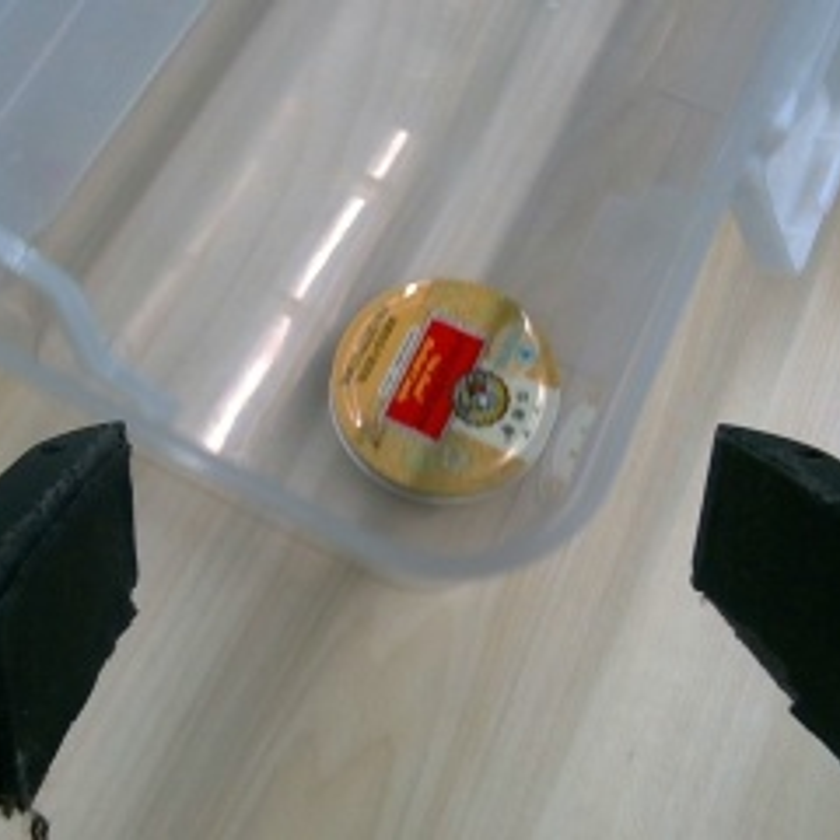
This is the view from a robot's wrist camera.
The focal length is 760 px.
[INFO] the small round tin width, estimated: 68 mm.
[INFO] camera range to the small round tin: 232 mm.
